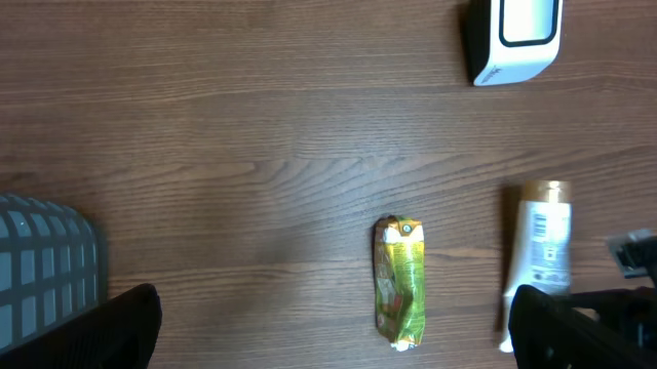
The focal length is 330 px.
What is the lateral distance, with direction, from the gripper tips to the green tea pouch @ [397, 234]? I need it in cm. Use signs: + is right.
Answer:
7.4
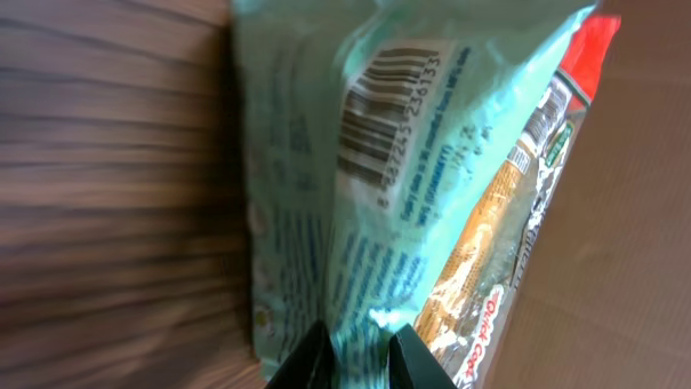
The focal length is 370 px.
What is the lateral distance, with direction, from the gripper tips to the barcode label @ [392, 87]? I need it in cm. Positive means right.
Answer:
0.7
